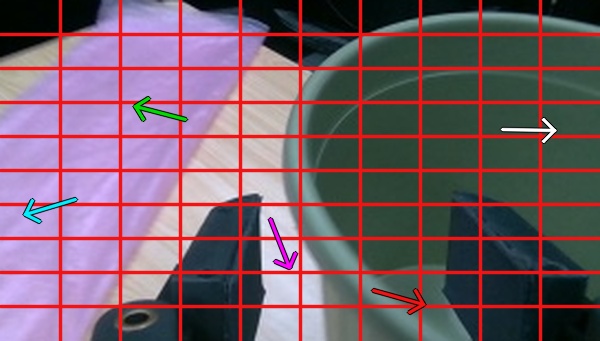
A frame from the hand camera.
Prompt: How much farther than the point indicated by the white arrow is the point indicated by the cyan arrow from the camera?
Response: The point indicated by the cyan arrow sits 14.1 centimeters further back.

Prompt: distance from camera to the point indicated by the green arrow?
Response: Approximately 52.0 centimeters.

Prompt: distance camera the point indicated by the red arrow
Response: It's about 31.3 centimeters away.

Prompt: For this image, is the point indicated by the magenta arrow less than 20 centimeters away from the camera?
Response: no

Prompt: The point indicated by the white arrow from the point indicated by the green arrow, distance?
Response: Looks like 41.0 centimeters.

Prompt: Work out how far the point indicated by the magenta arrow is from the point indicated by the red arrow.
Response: Estimated: 11.0 centimeters.

